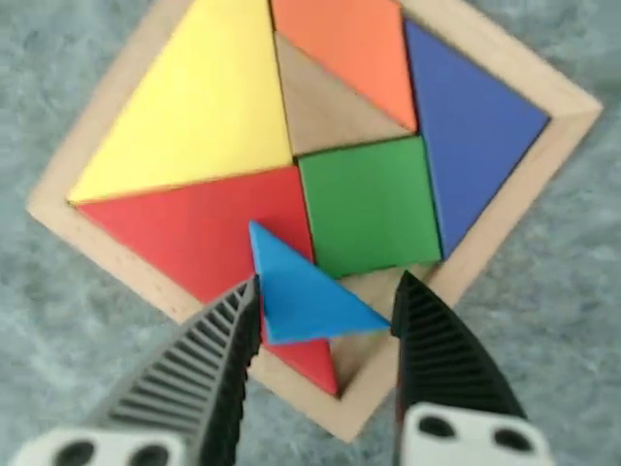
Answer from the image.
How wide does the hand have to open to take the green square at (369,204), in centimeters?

Close to 3.4 centimeters.

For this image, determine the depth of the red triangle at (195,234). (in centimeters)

It's 12.4 centimeters away.

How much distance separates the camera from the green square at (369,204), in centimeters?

Depth: 12.1 centimeters.

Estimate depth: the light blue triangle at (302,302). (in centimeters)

Around 11.9 centimeters.

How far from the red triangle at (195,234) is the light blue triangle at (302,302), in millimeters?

Around 36 millimeters, point to point.

